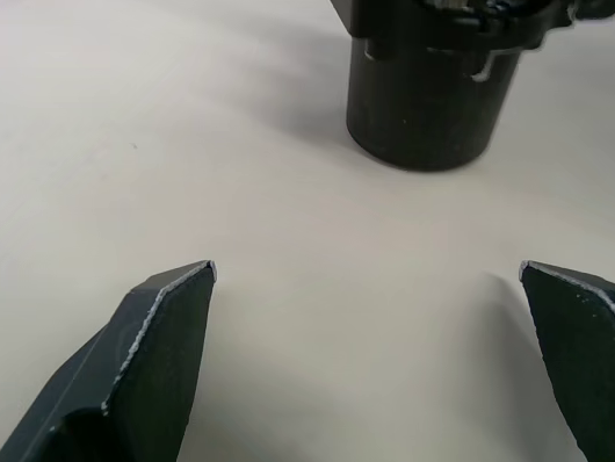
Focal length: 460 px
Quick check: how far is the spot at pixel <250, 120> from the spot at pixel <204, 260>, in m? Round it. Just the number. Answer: 0.06
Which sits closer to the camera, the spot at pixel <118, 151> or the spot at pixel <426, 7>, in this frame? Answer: spot at pixel <426, 7>
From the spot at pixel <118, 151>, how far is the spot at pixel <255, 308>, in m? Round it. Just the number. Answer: 0.08
